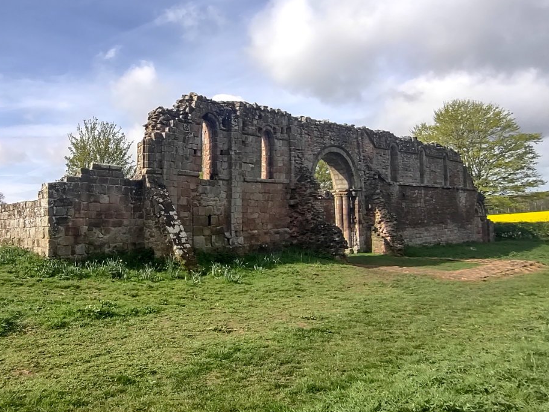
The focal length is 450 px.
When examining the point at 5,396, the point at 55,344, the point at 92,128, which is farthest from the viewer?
the point at 92,128

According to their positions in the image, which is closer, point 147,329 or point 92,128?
point 147,329

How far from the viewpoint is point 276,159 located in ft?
56.9

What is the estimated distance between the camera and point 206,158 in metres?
15.3

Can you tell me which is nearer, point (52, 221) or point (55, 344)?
point (55, 344)

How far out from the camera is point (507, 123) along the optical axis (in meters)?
36.7

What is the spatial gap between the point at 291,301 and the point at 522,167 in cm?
3342

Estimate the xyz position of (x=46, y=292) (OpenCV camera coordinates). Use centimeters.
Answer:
(-436, 165, 844)

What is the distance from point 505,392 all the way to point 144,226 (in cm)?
988

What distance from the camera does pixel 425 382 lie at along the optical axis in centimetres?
492

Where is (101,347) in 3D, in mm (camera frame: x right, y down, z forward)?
(-2221, 1813, 5711)

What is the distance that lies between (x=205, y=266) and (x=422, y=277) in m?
6.21

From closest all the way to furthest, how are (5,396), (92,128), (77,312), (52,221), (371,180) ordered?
(5,396)
(77,312)
(52,221)
(371,180)
(92,128)

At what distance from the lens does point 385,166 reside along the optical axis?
79.2 ft

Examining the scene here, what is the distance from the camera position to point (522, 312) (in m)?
9.07

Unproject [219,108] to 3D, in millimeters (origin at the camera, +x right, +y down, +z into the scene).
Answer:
(-1857, -3290, 15185)

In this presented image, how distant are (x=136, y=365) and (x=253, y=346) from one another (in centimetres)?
155

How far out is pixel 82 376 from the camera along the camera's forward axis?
186 inches

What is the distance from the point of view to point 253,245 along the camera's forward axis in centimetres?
1589

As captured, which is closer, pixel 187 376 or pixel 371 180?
pixel 187 376

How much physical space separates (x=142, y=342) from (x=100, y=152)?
27.4 metres

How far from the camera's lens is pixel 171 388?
15.1 ft

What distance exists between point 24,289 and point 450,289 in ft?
31.3
